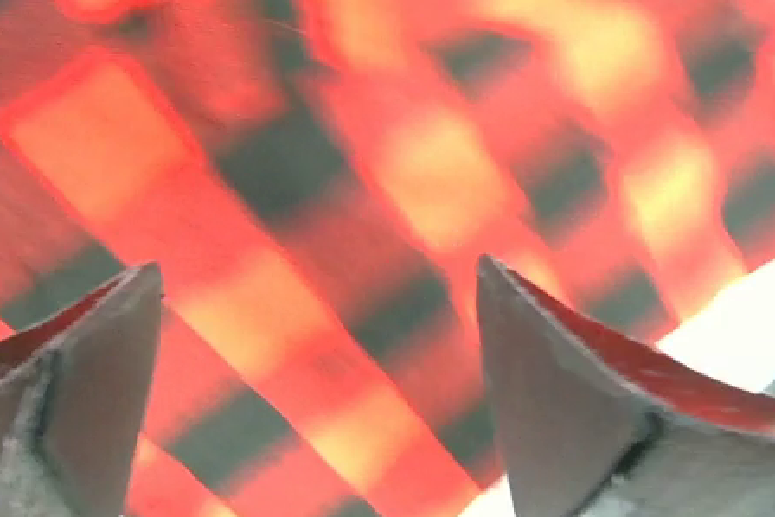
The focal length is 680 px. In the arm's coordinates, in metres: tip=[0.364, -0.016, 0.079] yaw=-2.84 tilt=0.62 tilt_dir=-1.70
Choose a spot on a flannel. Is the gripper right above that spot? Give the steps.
Flannel: at (281, 121)
Going straight down, the gripper lands at: (250, 177)
Gap right in the image ≈ 0.011 m
Gap up in the image ≈ 0.018 m
Image right, in the arm's axes = (cos(yaw), sin(yaw)) = (cos(-2.84), sin(-2.84)) = (-0.955, -0.297)
Image up, in the arm's axes = (-sin(yaw), cos(yaw)) = (0.297, -0.955)
Move = gap right × image right + gap up × image up = 0.011 × (-0.955, -0.297) + 0.018 × (0.297, -0.955) = (-0.005, -0.020) m
Target = tip + move = (0.364, -0.016) + (-0.005, -0.020) = (0.359, -0.036) m
Distance to move = √((-0.005)² + (-0.020)²) = 0.021 m
Lined up (within 0.02 m)? 0.021 ≥ 0.02, so no
